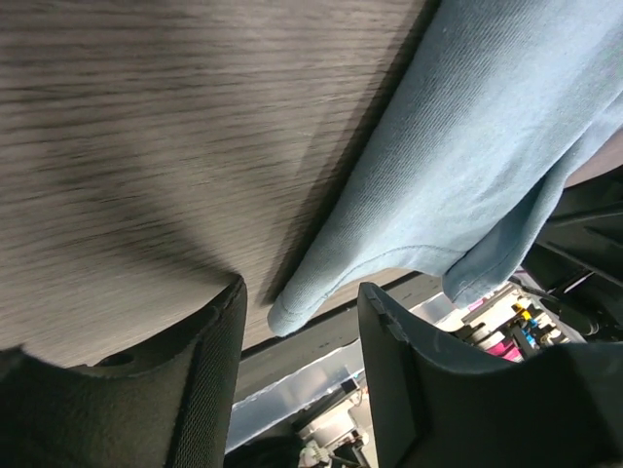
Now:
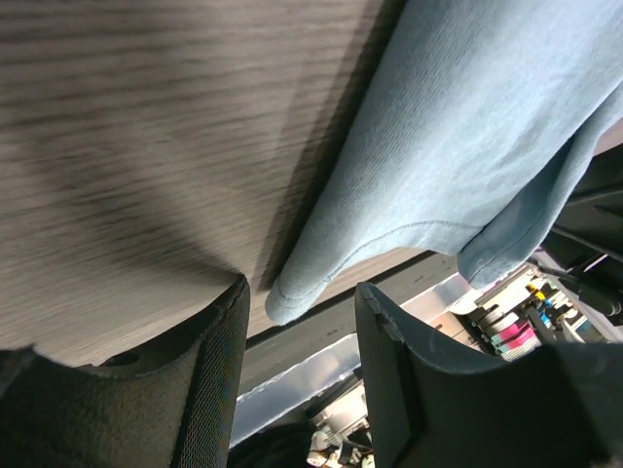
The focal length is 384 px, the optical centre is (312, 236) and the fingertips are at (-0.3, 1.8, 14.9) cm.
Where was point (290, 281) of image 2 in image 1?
[293, 297]
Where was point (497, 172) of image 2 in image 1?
[478, 204]
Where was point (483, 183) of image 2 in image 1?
[466, 214]
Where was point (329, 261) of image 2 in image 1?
[328, 280]
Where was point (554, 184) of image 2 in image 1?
[528, 217]
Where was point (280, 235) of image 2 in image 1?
[286, 256]
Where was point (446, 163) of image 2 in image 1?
[433, 196]
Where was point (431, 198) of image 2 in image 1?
[420, 226]
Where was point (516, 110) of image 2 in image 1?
[493, 156]
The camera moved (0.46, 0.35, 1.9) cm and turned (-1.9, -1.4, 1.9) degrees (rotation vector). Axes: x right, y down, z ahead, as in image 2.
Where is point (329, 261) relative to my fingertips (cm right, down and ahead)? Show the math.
In image 1: (328, 280)
Lens distortion: small, but there's too little parallax to triangulate reliably
Depth by eye: about 14.0 cm
Right of the camera = (x - centre x) * depth / focal length = (329 - 312) * 14.0 / 384 = 0.6 cm
Down from the camera = (y - centre y) * depth / focal length = (261 - 236) * 14.0 / 384 = 0.9 cm
From the fingertips = (right, down, depth) - fingertips = (0.6, 0.9, 14.0) - (-0.3, 1.8, 14.9) = (0.9, -0.9, -0.9) cm
Would closing now pinch that exact spot? maybe
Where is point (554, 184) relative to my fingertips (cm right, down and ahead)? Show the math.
In image 1: (528, 217)
Lens distortion: small
With the camera's turn undone = (528, 217) rotated by (1.9, 1.4, -1.9) degrees = (540, 196)
Disparity in x = 540 - 554 = -14 px
Pixels from centre = 540 - 312 = 228 px
Depth = (focal length * move right - pixels from centre * move ahead) / disparity = (384 * 0.46 - 228 * 1.9) / (-14) = (176.64 - 433.2) / (-14) = -256.56 / (-14) = 18.3 cm
Right of the camera: about 11.7 cm
Down from the camera: about -2.5 cm
From the fingertips = (right, down, depth) - fingertips = (11.7, -2.5, 18.3) - (-0.3, 1.8, 14.9) = (12.0, -4.3, 3.4) cm
Would closing now pinch that exact spot? no
